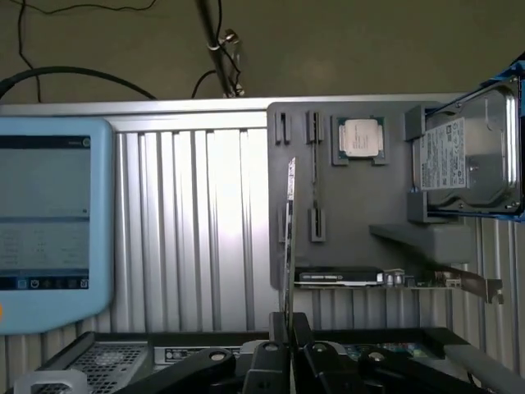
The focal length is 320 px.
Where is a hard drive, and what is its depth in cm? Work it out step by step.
Position in the image: (467, 152)
Opposite edges: (466, 95), (468, 214)
Apparent size = √((468 − 466)² + (214 − 95)²) = 119 px
Real size ≈ 10.4 cm
Distance from the camera = focal length × real size ÷ apparent size = 320 × 10.4 ÷ 119 = 28.0 cm
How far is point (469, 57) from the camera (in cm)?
127.0
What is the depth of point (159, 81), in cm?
123.1
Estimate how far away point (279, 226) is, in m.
0.364
